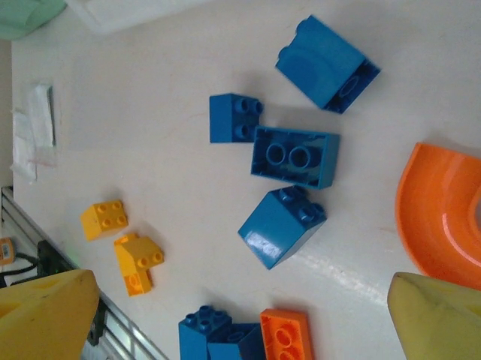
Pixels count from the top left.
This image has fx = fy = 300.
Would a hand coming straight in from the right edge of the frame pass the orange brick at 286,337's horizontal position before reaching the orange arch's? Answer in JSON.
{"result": "no"}

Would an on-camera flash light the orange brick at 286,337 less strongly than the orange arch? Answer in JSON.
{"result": "yes"}

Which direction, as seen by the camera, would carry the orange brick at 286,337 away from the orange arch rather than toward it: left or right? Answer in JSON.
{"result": "left"}

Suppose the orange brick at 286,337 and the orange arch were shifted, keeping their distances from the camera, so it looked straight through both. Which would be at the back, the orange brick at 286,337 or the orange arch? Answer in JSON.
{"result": "the orange brick"}

